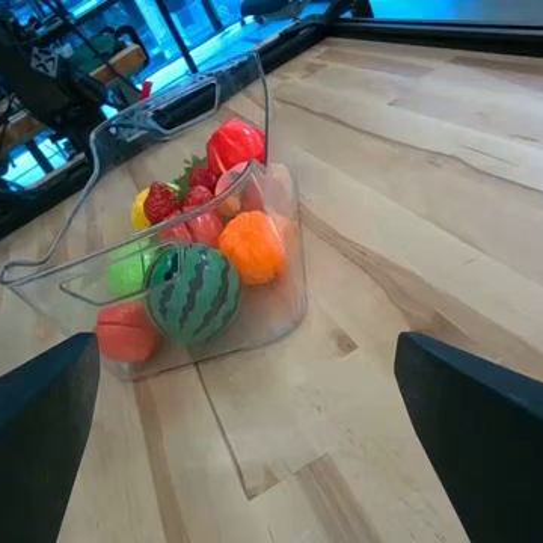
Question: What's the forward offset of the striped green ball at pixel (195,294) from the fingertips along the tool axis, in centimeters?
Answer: Still 16.8 centimeters.

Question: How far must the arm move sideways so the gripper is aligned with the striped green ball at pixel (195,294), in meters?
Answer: 0.023 meters left, more or less.

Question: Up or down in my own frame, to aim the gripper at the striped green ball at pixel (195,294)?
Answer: Move the gripper down.

